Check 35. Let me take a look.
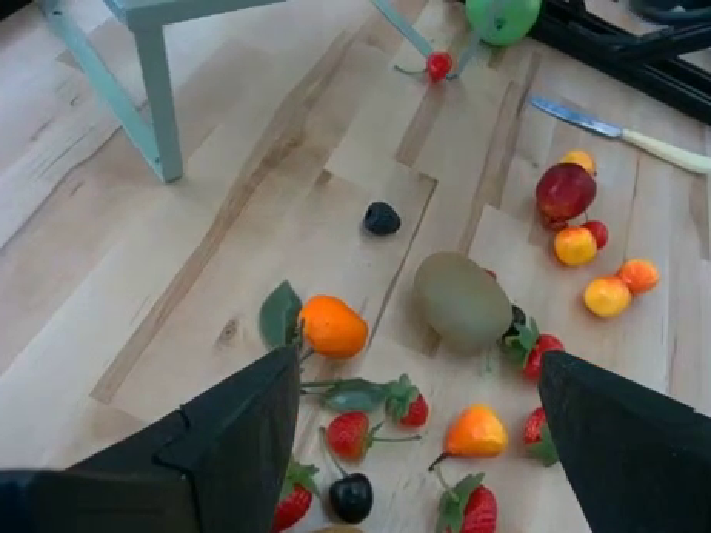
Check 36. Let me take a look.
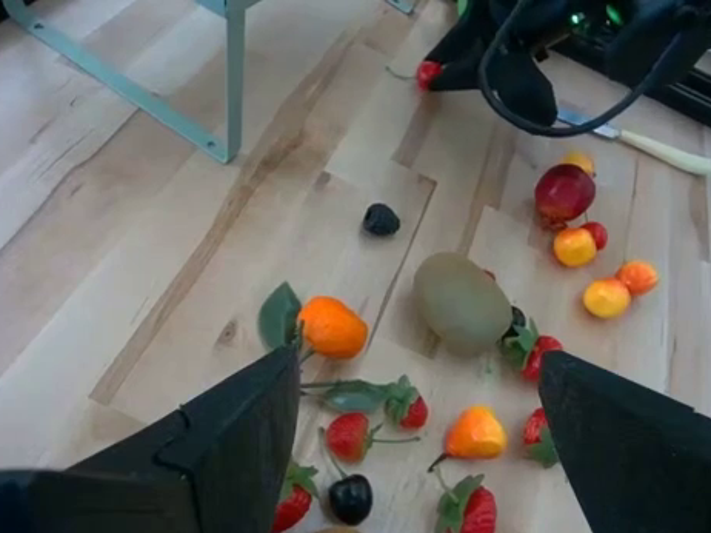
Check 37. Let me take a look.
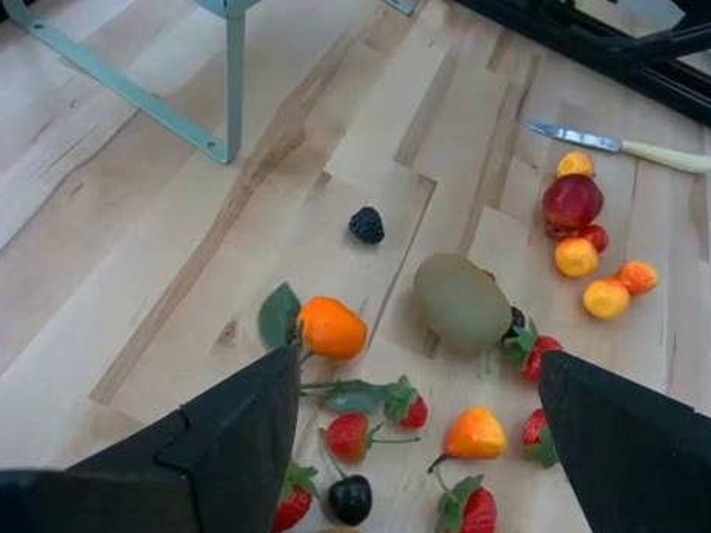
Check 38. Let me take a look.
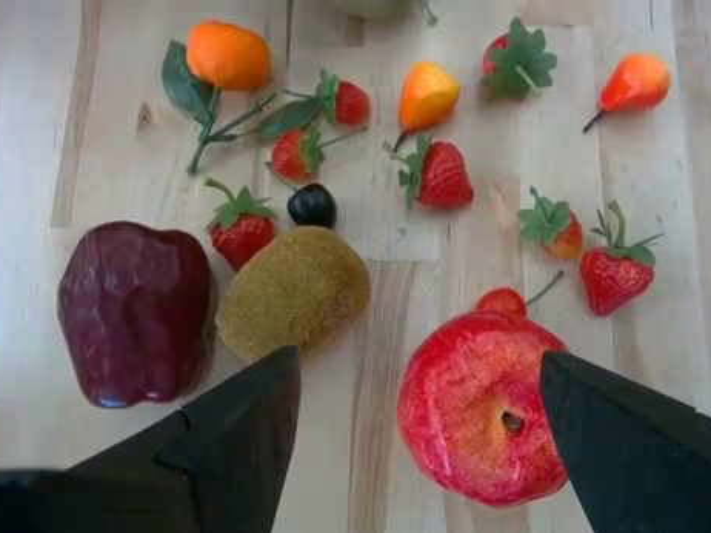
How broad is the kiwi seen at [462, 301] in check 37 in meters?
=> Something like 0.072 m.
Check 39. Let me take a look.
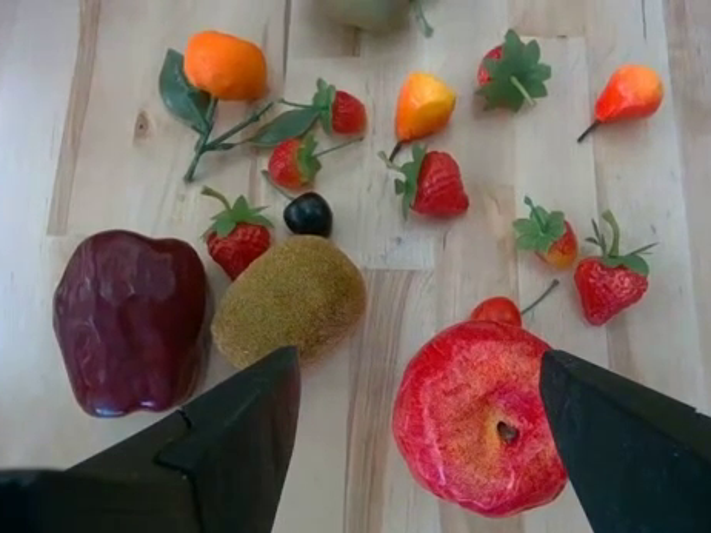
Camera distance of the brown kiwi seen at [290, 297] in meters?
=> I'd estimate 0.212 m.
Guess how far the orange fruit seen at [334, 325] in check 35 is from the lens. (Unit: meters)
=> 0.286 m from the camera.
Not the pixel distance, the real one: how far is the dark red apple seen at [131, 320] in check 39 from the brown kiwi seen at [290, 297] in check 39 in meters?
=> The distance is about 0.067 m.
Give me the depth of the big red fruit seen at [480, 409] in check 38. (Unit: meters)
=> Approximately 0.183 m.
